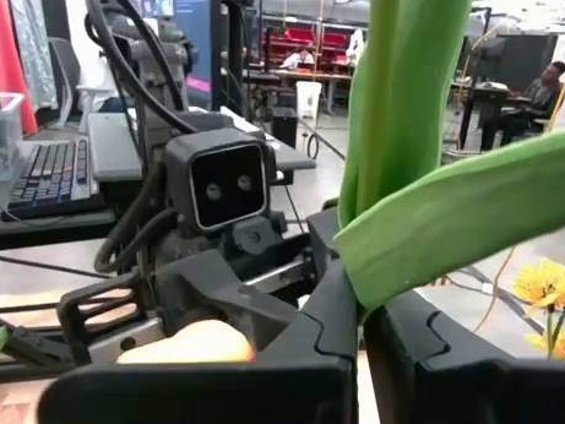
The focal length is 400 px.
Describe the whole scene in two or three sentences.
A black gripper in the foreground holds a green, leafy plant piece, with another robot arm carrying a camera just beyond it. Yellow flowers are at the right edge, and a keyboard sits on the left. Behind them is a busy indoor workspace with desks, cables and a seated person on the right.
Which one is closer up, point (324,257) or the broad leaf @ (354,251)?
The broad leaf @ (354,251)
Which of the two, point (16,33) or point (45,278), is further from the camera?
Point (16,33)
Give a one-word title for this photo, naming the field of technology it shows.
Robotics
